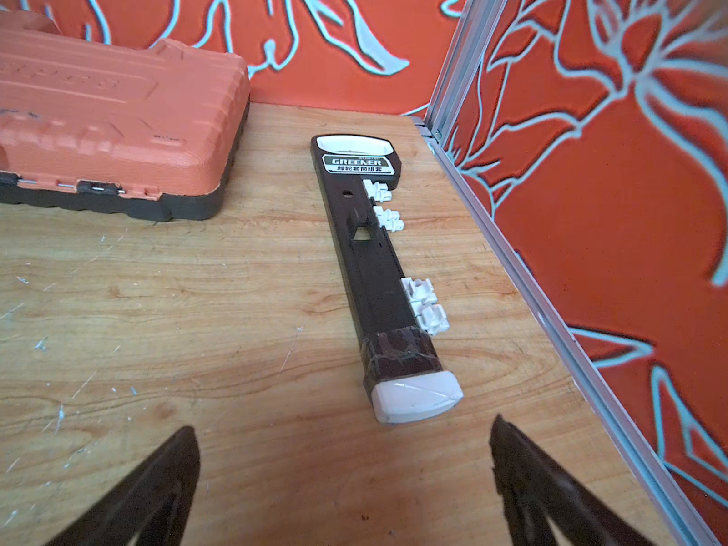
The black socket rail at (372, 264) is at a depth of 231 millimeters.
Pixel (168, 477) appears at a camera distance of 77 millimeters.
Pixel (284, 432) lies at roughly 163 millimeters from the camera.
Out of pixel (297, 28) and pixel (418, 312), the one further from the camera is pixel (297, 28).
